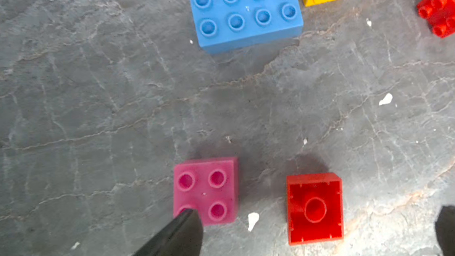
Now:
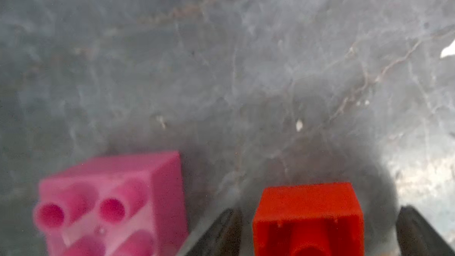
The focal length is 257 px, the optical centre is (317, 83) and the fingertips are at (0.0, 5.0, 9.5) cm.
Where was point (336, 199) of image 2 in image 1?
[327, 177]
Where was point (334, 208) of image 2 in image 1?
[328, 177]
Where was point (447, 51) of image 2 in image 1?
[382, 102]
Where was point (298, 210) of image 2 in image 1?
[309, 178]
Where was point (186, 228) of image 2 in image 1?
[238, 202]
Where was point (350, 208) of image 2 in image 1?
[335, 177]
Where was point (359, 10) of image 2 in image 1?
[336, 81]
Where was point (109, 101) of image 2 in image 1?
[200, 127]
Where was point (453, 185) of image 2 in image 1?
[389, 176]
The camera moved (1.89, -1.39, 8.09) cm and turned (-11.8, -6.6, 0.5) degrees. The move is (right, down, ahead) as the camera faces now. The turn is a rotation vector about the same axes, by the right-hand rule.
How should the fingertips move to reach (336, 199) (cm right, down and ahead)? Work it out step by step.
In image 1: (327, 177)
Lens distortion: small
Corrected for the turn = (327, 177) rotated by (11.8, 6.6, -0.5) degrees = (356, 121)
Disparity in y = 121 - 199 = -78 px
Pixels from centre = 121 - 83 = 38 px
Depth = (focal length × move down - pixels from centre × move ahead) / disparity = (257 × (-1.39) - 38 × 8.09) / (-78) = (-357.23 - 307.42) / (-78) = -664.65 / (-78) = 8.5 cm
Right of the camera ≈ 0.6 cm
Down from the camera ≈ 3.6 cm
From the fingertips = (right, down, depth) - fingertips = (0.6, 3.6, 8.5) - (0.0, 5.0, 9.5) = (0.6, -1.4, -1.0) cm
Is that point where the fingertips would close? maybe
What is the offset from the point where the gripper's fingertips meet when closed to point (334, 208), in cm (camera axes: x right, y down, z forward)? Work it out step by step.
In image 1: (328, 177)
Lens distortion: small
Corrected for the turn = (328, 177) rotated by (11.8, 6.6, -0.5) degrees = (357, 121)
Disparity in y = 121 - 208 = -87 px
Pixels from centre = 121 - 83 = 38 px
Depth = (focal length × move down - pixels from centre × move ahead) / disparity = (257 × (-1.39) - 38 × 8.09) / (-87) = (-357.23 - 307.42) / (-87) = -664.65 / (-87) = 7.6 cm
Right of the camera ≈ 0.5 cm
Down from the camera ≈ 3.5 cm
From the fingertips = (right, down, depth) - fingertips = (0.5, 3.5, 7.6) - (0.0, 5.0, 9.5) = (0.5, -1.5, -1.9) cm
Is that point where the fingertips would close? no
